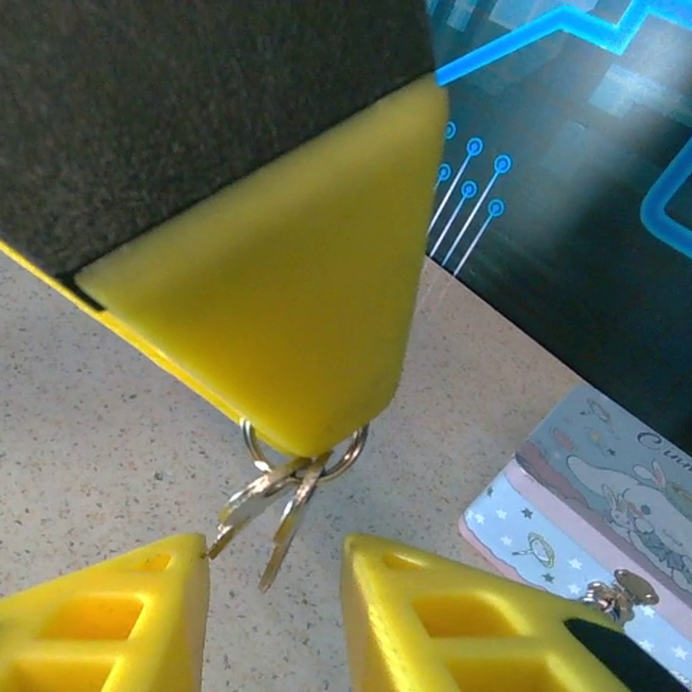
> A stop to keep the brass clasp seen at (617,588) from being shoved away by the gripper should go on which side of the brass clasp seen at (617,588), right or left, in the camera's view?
Right
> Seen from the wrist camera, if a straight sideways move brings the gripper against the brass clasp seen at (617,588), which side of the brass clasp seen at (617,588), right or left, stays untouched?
Right
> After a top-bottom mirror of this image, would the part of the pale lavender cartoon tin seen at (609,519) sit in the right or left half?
Right
